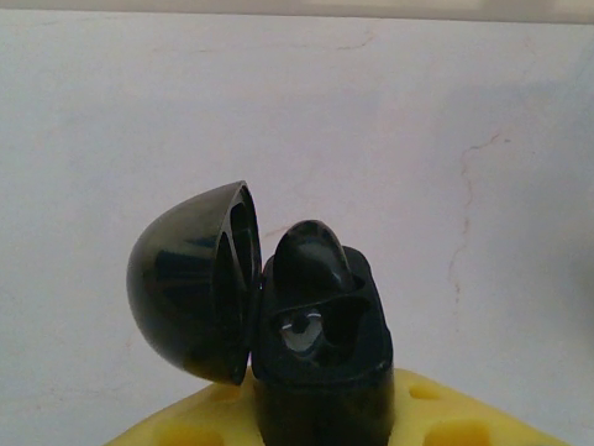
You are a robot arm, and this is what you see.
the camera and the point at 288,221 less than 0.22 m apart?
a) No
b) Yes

a) No

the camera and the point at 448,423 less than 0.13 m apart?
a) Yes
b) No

a) Yes

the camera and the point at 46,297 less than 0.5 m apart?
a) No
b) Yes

b) Yes

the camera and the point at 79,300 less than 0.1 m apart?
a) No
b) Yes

a) No

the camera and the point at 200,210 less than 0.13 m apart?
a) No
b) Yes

b) Yes

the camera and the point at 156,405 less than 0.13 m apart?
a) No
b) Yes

a) No

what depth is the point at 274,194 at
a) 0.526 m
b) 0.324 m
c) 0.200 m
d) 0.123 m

b) 0.324 m

